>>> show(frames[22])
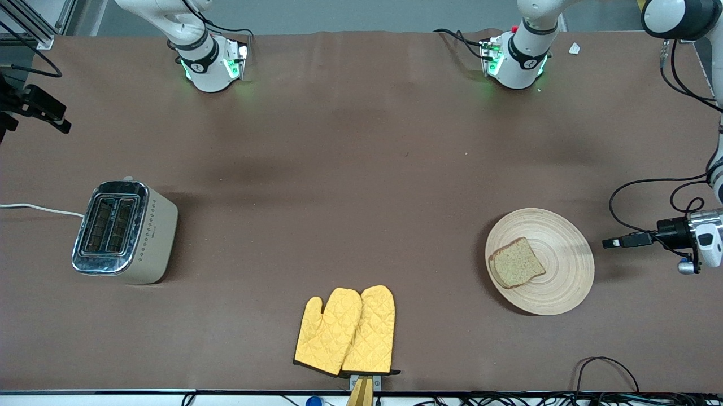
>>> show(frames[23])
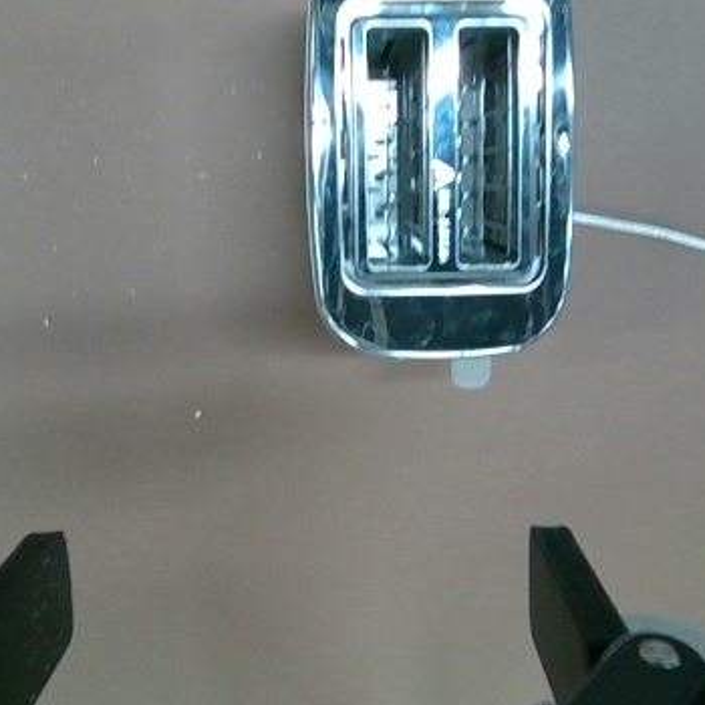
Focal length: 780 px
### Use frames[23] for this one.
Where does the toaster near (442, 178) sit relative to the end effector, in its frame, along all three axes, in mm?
right by 65 / up by 73 / forward by 293

